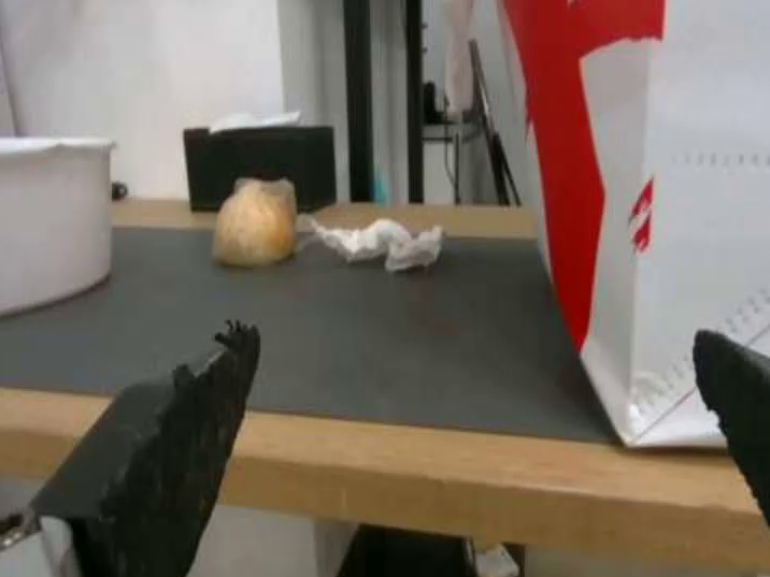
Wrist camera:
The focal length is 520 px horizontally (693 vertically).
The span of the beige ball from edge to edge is 73 millimeters.
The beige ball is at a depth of 499 millimeters.
